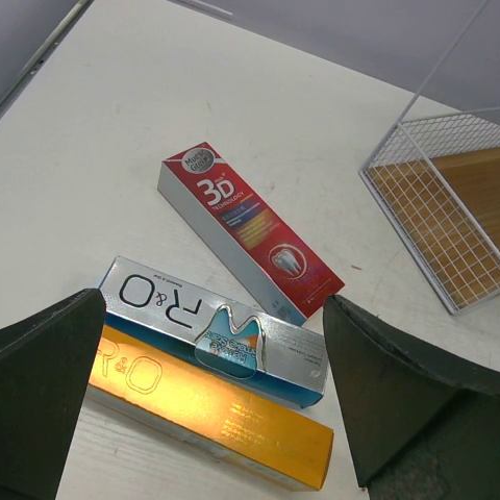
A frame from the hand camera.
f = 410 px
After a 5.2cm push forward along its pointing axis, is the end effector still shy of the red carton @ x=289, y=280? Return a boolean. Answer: True
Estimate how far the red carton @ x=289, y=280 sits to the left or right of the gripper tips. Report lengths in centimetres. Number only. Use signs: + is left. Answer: -5.6
